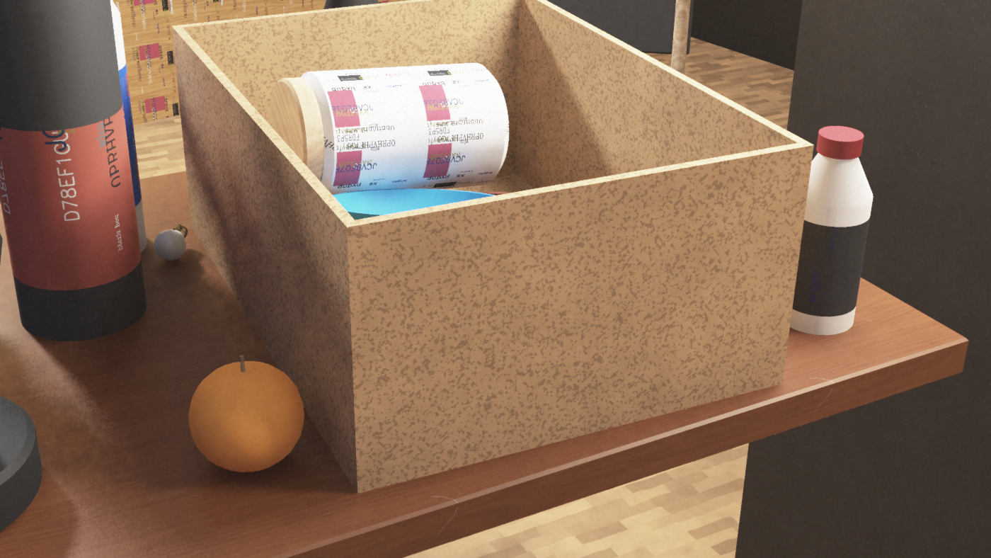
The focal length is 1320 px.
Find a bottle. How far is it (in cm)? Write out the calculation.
Pixel: (832, 235)
Opposite edges: (821, 334), (849, 127)
Span in pixels = sqrt((849 - 821)^2 + (334 - 127)^2) = 209 px
True span ≈ 14.8 cm
Distance from the camera = focal length * true span / span in pixels = 1320 * 14.8 / 209 = 93.5 cm
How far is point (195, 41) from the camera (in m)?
1.016
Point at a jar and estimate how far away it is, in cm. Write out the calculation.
Pixel: (394, 126)
Opposite edges: (385, 68), (392, 188)
Span in pixels = sqrt((392 - 385)^2 + (188 - 68)^2) = 120 px
True span ≈ 8.3 cm
Distance from the camera = focal length * true span / span in pixels = 1320 * 8.3 / 120 = 91.3 cm
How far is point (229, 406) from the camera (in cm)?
74.9
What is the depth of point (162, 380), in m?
0.874
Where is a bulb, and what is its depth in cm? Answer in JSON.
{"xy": [171, 243], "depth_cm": 101.8}
